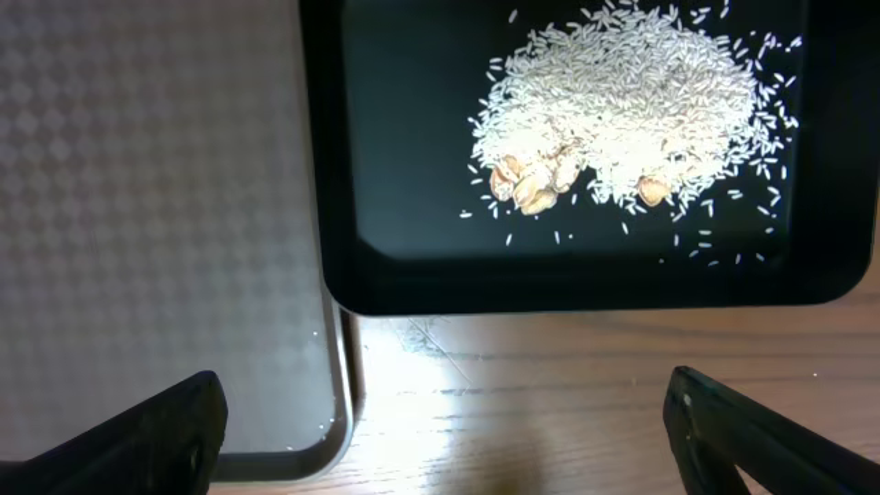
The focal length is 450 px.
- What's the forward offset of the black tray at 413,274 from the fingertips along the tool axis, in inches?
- 6.6 inches.
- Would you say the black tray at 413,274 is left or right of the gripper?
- Left, no doubt.
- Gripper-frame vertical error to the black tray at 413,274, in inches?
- You'd move 2.2 inches down.
